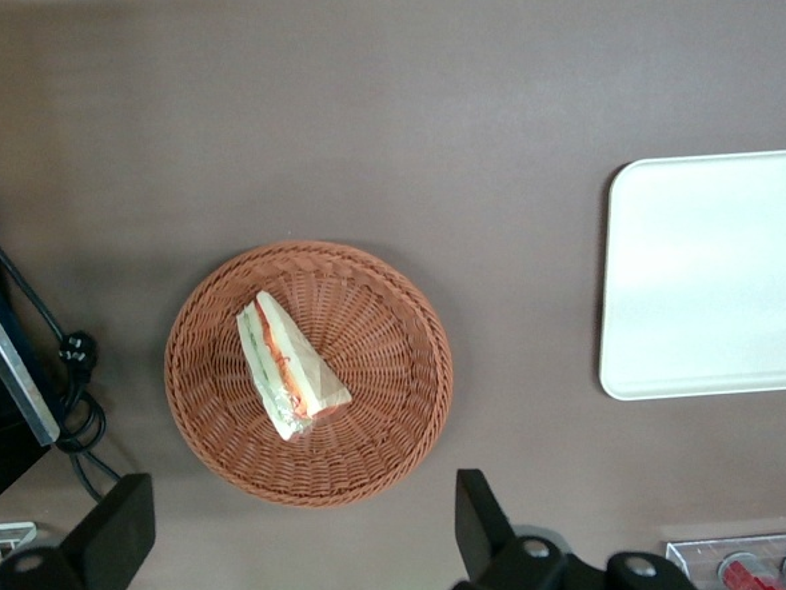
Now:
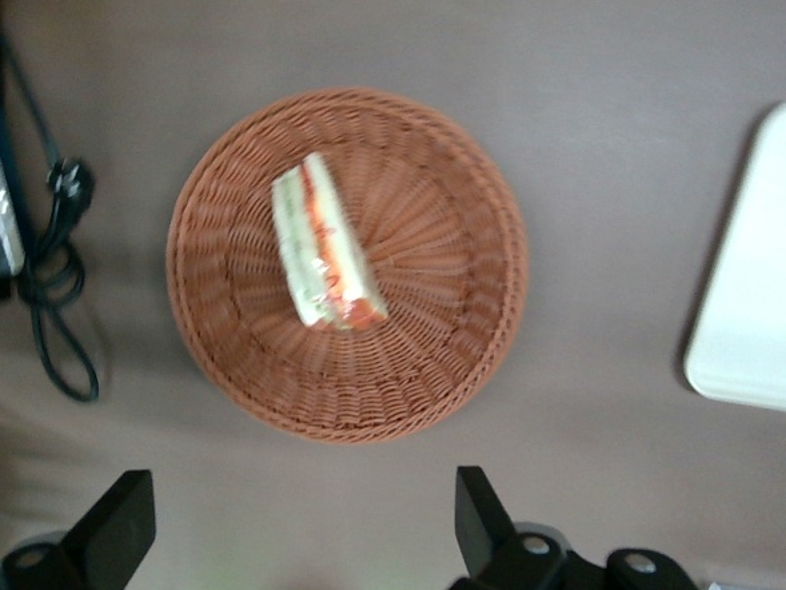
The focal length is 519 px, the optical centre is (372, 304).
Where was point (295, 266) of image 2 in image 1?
[267, 393]
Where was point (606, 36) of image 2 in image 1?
[471, 146]
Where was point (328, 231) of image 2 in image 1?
[286, 359]
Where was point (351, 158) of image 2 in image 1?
[292, 283]
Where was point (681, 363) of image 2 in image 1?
[597, 378]
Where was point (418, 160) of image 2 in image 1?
[345, 275]
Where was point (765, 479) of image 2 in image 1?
[689, 451]
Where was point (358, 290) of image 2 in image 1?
[317, 405]
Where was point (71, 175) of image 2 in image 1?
[76, 346]
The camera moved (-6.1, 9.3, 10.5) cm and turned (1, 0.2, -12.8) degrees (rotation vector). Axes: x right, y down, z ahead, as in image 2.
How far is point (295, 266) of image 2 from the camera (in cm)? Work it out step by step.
Match in image 1: (267, 393)
Lens distortion: small
Corrected for the turn = (267, 393) rotated by (-1, -0.2, 12.8) degrees = (247, 377)
Shift in y = 377 - 266 = 111 px
Pixels from centre = 377 - 304 = 73 px
Depth = (focal length · move down - pixels from centre · move ahead) / shift = (519 · 9.3 - 73 · 10.5) / 111 = (4826.7 - 766.5) / 111 = 4060.2 / 111 = 36.6 cm
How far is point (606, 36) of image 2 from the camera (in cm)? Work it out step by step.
Match in image 1: (471, 146)
Lens distortion: small
Corrected for the turn = (471, 146) rotated by (-1, -0.2, 12.8) degrees = (500, 181)
Shift in y = 181 - 36 = 145 px
Pixels from centre = 181 - 304 = -123 px
Depth = (focal length · move down - pixels from centre · move ahead) / shift = (519 · 9.3 - (-123) · 10.5) / 145 = (4826.7 - (-1291.5)) / 145 = 6118.2 / 145 = 42.2 cm
